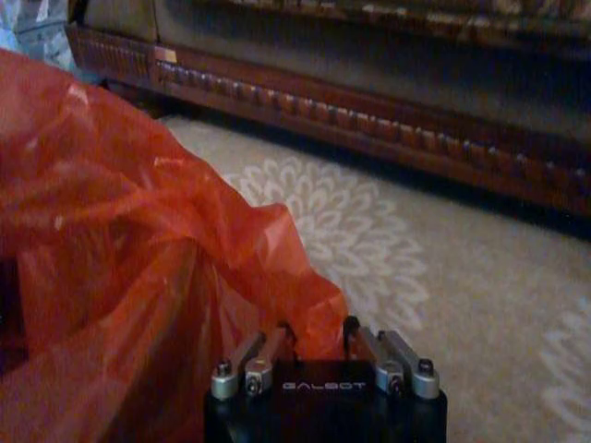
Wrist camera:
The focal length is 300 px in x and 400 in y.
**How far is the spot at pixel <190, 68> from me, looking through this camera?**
That's 64.6 centimeters.

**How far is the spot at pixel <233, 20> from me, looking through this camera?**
That's 57.6 centimeters.

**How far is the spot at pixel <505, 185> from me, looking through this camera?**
That's 50.7 centimeters.

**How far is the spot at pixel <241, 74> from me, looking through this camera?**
That's 61.0 centimeters.

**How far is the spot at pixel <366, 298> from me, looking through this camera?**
That's 47.0 centimeters.

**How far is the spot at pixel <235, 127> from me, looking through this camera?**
That's 78.5 centimeters.

